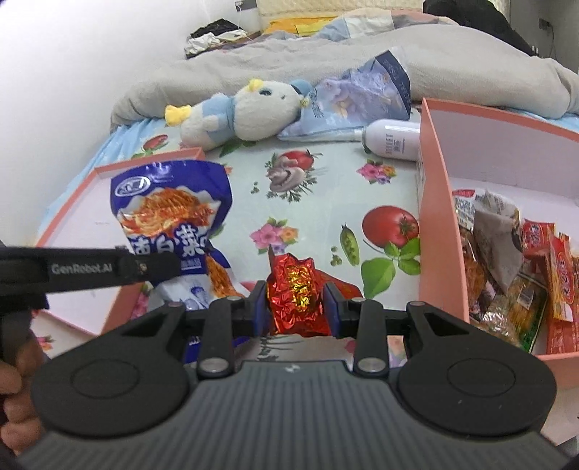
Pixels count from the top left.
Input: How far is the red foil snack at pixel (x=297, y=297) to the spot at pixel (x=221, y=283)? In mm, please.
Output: about 91 mm
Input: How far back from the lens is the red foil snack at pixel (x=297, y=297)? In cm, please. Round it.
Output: about 14 cm
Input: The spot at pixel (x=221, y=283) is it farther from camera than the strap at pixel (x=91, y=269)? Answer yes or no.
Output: yes
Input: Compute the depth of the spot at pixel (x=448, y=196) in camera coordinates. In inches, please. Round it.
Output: about 6 in
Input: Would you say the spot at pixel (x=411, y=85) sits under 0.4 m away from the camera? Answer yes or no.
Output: no
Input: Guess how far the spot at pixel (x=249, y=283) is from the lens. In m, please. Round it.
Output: about 0.28 m
